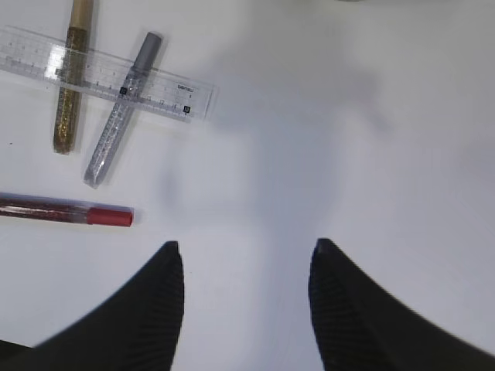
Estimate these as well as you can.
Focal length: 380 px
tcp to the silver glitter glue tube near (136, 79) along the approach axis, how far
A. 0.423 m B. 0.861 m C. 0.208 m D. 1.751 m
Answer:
C
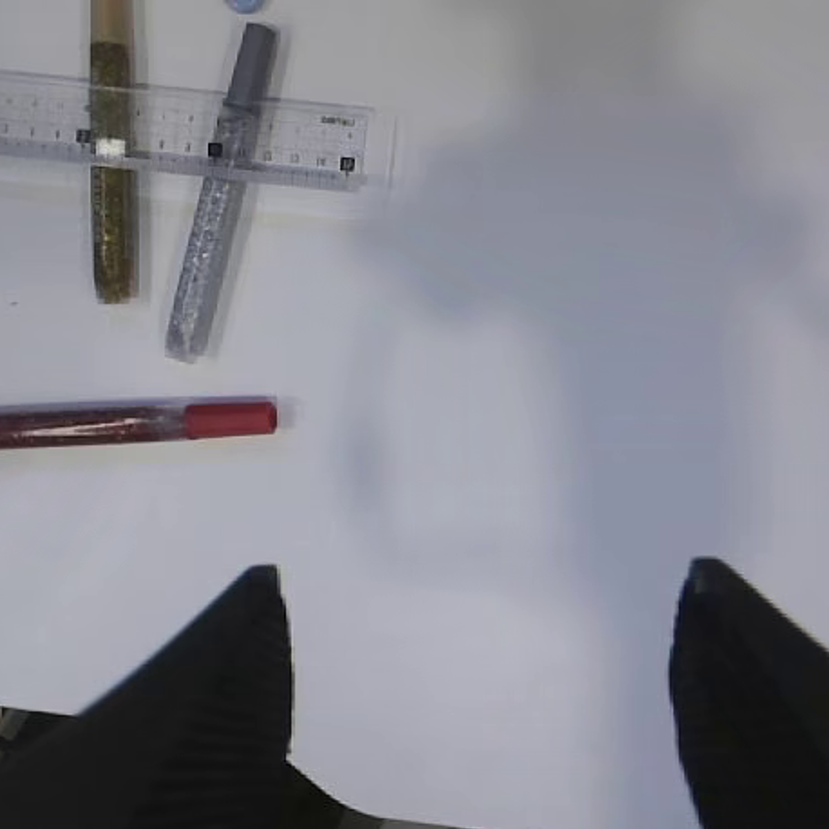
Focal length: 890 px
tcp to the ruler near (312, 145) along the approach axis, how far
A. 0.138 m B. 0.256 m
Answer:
B
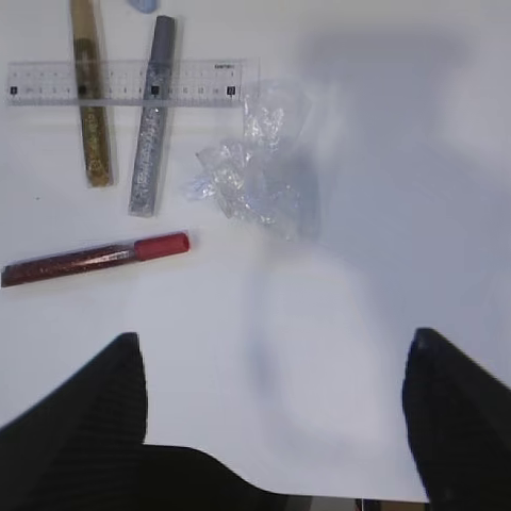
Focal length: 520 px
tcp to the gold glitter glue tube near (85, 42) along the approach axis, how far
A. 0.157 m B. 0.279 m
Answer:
B
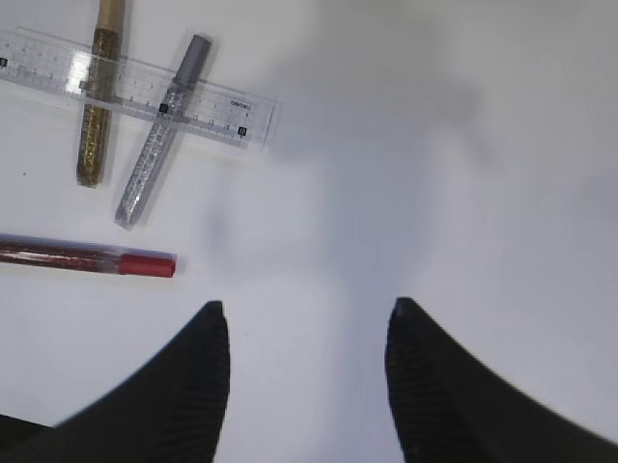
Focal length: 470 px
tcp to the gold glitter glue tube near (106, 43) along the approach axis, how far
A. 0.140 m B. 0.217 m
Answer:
B
